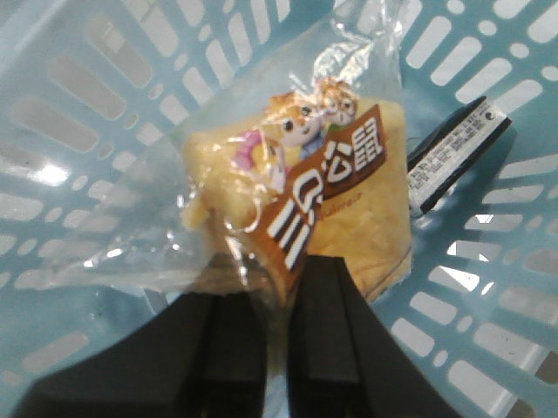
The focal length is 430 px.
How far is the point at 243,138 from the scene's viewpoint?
0.105 metres

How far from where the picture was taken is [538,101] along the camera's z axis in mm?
228

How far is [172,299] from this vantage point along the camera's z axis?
0.283 meters

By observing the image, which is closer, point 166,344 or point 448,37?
point 166,344

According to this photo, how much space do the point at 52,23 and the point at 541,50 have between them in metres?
0.209

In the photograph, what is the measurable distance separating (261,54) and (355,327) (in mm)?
240

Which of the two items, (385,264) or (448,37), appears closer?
(385,264)

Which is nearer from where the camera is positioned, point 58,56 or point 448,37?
point 58,56

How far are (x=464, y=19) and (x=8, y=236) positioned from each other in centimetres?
24.1

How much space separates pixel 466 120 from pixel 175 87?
0.161 metres

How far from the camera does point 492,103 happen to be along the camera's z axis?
0.812 ft

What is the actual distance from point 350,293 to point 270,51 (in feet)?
0.768

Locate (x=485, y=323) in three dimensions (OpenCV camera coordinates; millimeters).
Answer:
(90, 58, 188)

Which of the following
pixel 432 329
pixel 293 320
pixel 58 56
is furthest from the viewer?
pixel 432 329

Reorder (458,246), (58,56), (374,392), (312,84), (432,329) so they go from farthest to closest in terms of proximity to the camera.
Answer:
(458,246) → (432,329) → (58,56) → (312,84) → (374,392)

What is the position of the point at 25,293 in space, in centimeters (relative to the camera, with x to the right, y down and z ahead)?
(-13.2, 5.4, 22.4)

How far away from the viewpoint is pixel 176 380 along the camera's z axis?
63 millimetres

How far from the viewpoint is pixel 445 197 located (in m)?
0.286

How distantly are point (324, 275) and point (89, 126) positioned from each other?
0.134 metres

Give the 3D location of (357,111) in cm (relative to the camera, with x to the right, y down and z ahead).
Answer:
(2.3, -2.3, 12.8)

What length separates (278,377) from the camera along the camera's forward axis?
9.9 cm

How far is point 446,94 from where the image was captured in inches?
10.89

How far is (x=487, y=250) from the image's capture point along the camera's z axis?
22.6cm
